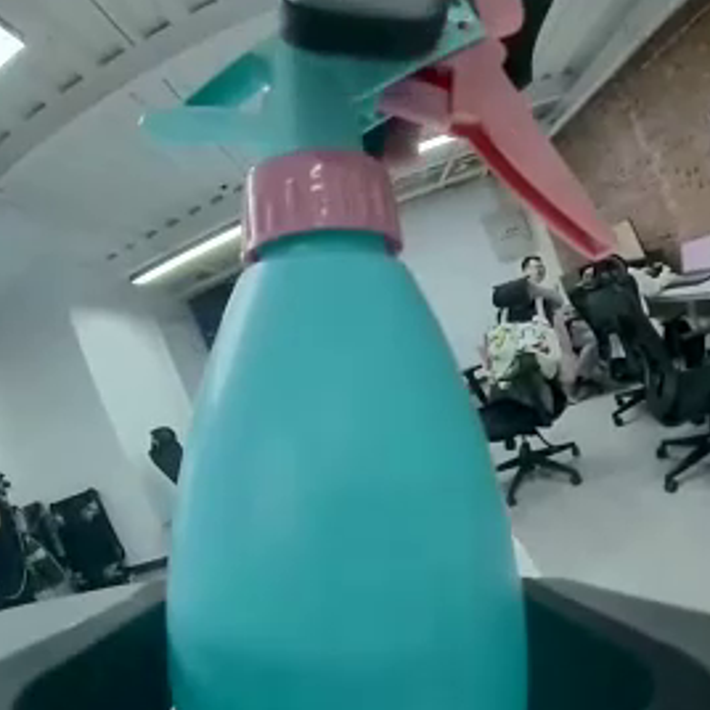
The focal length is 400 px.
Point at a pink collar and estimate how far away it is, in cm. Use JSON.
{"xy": [321, 205], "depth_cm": 6.8}
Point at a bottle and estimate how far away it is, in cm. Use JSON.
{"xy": [345, 562], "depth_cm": 5.6}
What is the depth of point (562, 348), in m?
2.35
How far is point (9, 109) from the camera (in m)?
1.52
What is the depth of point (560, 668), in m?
0.06
